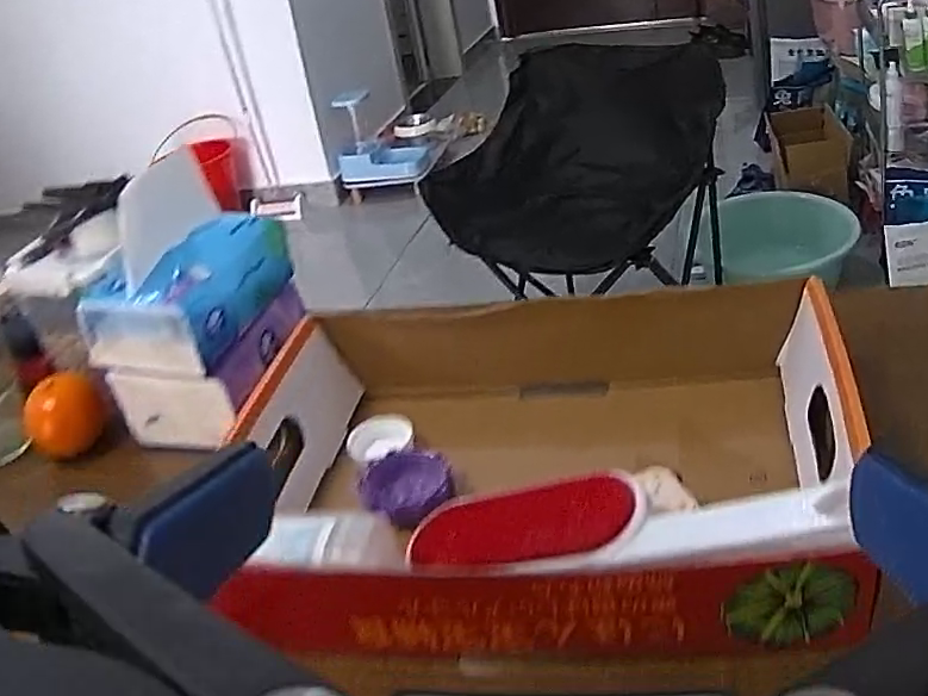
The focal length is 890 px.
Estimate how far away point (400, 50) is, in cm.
373.0
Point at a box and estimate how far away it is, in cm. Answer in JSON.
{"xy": [564, 348], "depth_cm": 56.1}
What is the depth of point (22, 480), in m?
0.548
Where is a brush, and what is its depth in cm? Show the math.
Pixel: (528, 521)
Endpoints: (409, 547), (638, 505)
Apparent span = sqrt((638 - 409)^2 + (547 - 505)^2) = 233 px
Real span ≈ 10.6 cm
Distance = focal length * real span / apparent span = 890 * 10.6 / 233 = 40.5 cm
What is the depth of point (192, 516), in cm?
10.1
